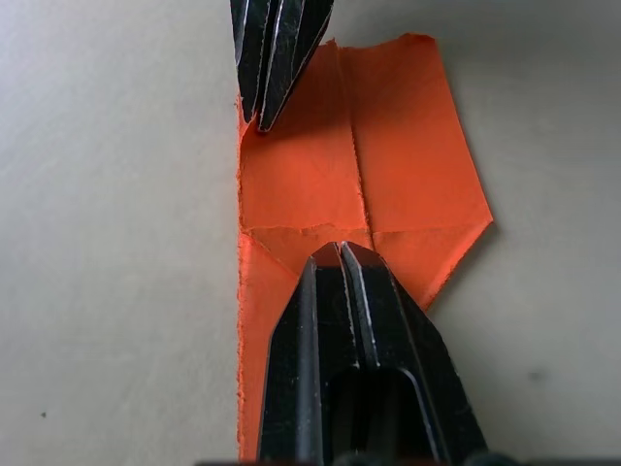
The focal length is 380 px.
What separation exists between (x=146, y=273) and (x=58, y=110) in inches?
2.94

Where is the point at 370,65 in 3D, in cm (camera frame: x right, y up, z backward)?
(2.1, 6.0, -13.6)

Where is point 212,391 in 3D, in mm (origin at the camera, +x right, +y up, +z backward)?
(-23, -38, -91)

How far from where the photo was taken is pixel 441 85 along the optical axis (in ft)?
0.429

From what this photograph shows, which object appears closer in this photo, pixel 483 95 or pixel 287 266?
pixel 287 266

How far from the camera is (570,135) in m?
0.122

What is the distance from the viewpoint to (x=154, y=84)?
13.7 cm

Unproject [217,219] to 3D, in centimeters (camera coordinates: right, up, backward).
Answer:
(-2.7, 0.3, -11.1)

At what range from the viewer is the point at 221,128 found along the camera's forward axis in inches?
4.97

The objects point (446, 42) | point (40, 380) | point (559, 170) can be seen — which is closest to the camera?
point (40, 380)

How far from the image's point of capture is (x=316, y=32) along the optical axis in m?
0.111

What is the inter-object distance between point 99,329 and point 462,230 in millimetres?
101

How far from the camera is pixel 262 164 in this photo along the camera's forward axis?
11.9 centimetres

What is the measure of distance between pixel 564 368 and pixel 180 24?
0.172 metres

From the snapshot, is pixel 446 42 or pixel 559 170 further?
pixel 446 42

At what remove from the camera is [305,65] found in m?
0.114

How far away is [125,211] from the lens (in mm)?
114

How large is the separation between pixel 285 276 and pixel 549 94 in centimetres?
11.0

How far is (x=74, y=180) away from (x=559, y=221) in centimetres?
14.7

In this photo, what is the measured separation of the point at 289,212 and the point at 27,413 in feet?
0.267

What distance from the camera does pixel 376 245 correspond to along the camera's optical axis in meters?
0.105

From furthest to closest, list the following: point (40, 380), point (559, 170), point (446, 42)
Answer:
point (446, 42), point (559, 170), point (40, 380)

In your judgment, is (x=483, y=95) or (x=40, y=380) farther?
(x=483, y=95)
